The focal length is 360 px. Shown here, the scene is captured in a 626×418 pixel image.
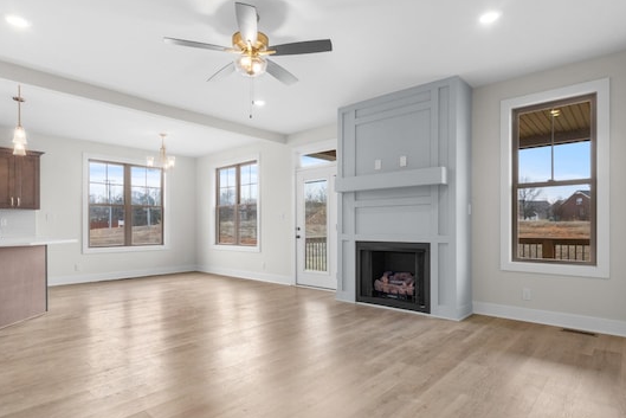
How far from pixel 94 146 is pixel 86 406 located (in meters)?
6.41

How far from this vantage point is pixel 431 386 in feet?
8.19

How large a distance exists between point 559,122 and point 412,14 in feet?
7.74

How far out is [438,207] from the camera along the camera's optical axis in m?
4.47

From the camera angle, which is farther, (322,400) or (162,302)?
(162,302)

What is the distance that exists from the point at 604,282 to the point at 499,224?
1.12 metres

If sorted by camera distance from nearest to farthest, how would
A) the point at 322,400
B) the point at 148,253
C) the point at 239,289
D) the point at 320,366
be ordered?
the point at 322,400 < the point at 320,366 < the point at 239,289 < the point at 148,253

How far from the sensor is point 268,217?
732 centimetres

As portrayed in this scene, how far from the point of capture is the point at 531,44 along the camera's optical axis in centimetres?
361

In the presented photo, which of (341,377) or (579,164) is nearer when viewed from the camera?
(341,377)

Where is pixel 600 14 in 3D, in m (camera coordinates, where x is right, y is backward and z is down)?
(2.37, -3.15, -1.60)

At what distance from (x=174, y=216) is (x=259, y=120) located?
3.82 metres

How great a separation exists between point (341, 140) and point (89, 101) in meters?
3.35

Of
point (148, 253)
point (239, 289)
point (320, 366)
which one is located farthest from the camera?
point (148, 253)

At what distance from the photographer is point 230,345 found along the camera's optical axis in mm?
3287

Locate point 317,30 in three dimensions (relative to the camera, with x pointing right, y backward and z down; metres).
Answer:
(0.04, -3.29, -1.59)

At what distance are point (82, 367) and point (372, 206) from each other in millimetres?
3745

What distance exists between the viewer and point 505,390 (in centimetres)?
247

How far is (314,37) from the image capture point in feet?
11.2

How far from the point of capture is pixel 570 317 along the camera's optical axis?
3.93 m

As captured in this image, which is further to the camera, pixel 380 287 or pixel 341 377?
pixel 380 287

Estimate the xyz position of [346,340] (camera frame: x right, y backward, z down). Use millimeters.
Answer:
(315, -3471, 1273)

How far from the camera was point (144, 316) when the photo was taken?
4315mm
